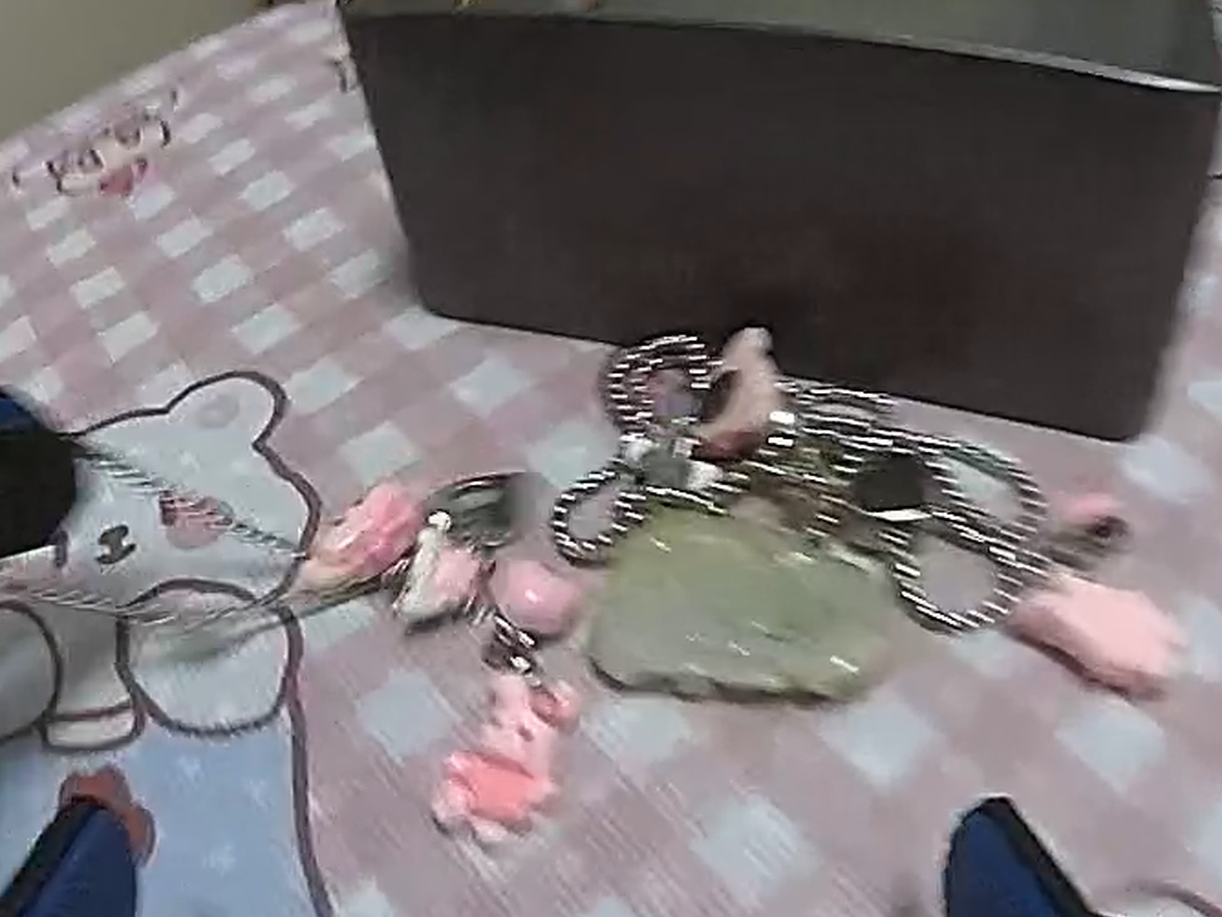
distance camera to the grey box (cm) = 14.8
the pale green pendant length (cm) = 4.6
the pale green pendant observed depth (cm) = 16.2
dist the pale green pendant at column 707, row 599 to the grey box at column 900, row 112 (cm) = 7.6
